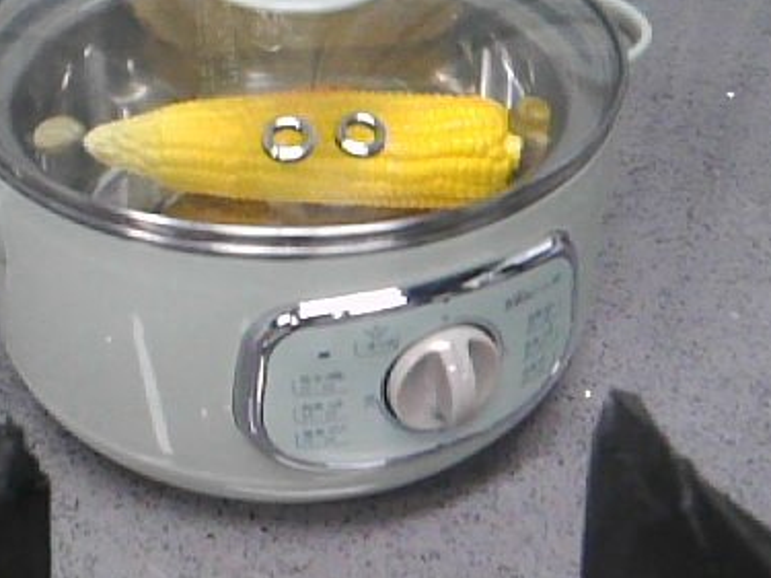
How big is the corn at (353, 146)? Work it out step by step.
Real size ≈ 17.3 cm
Endpoints: (87, 134), (518, 155)
Size in the image = √((518 - 87)² + (155 - 134)²) = 432 px
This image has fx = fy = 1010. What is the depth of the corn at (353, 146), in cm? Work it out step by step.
Distance = focal length × real size / size in the image = 1010 × 17.3 / 432 = 40.4 cm
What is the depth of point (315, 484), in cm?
33.8
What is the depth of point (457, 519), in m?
0.372
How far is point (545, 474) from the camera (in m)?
0.388
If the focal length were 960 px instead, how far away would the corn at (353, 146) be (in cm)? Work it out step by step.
Distance = focal length × real size / size in the image = 960 × 17.3 / 432 = 38.4 cm
